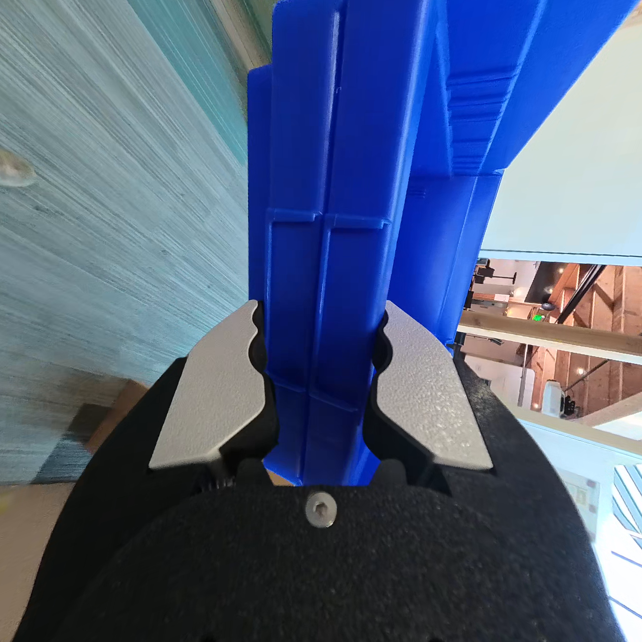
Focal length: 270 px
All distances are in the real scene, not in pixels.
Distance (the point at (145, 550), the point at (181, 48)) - 173cm
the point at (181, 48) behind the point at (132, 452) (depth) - 109cm
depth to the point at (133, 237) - 114cm
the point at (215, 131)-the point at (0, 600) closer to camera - The point at (0, 600)
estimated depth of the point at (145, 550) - 4cm
